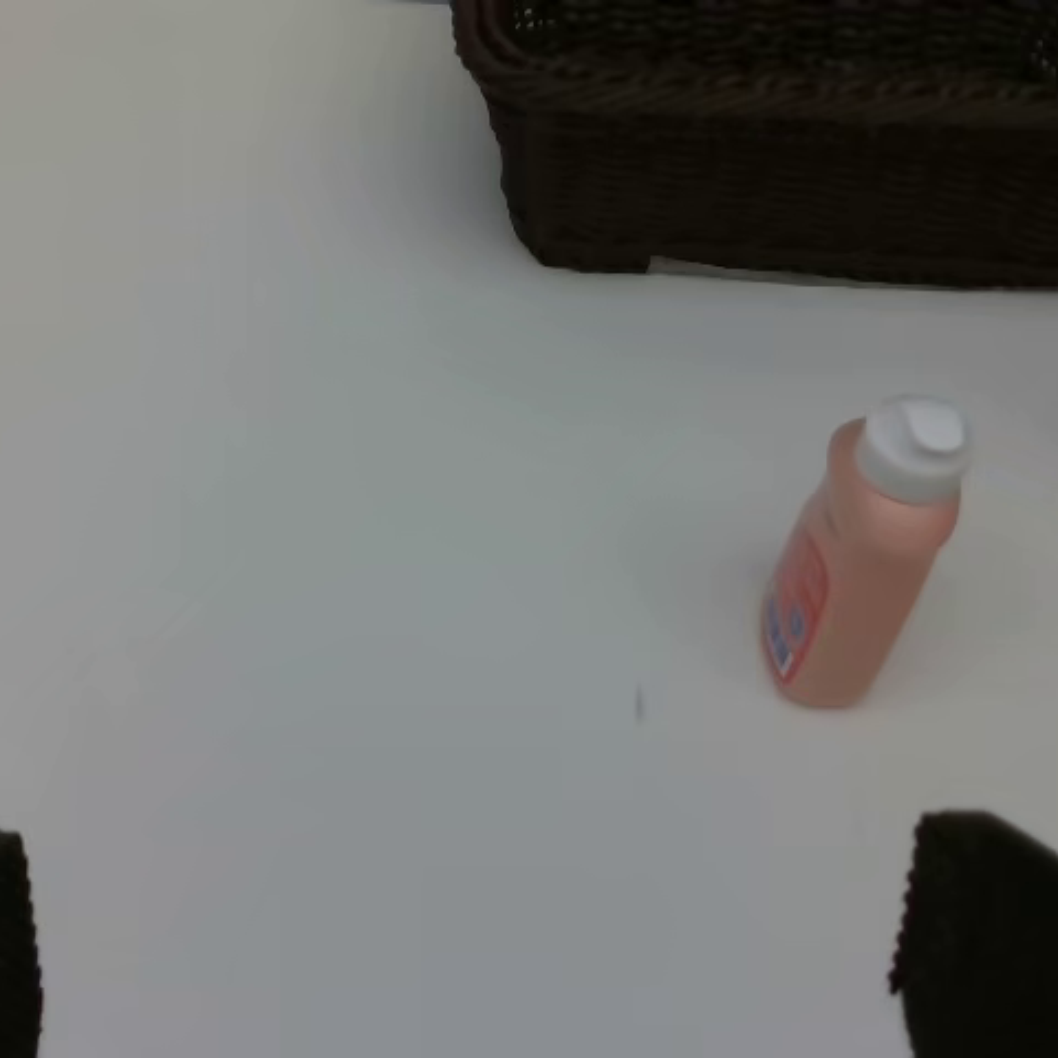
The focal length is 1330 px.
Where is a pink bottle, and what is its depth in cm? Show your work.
Pixel: (873, 527)
Edges: (799, 521), (927, 575)
Span in pixels = √((927 - 799)² + (575 - 521)²) = 139 px
Real span ≈ 3.8 cm
Distance from the camera = focal length × real span / span in pixels = 1330 × 3.8 / 139 = 36.4 cm
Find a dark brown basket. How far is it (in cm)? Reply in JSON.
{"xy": [884, 142], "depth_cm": 45.7}
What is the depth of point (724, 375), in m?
0.501
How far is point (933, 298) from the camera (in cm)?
52.7
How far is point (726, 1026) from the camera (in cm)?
35.4
